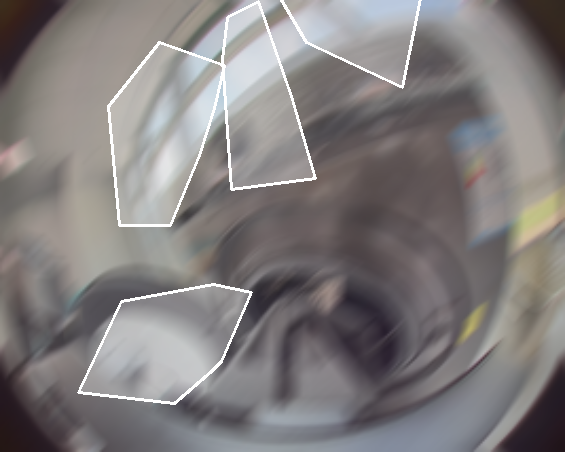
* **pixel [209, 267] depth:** 29.9 cm
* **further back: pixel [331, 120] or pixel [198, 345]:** pixel [198, 345]
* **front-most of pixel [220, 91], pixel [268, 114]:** pixel [268, 114]
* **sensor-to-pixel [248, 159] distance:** 16.8 cm
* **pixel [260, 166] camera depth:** 17.0 cm
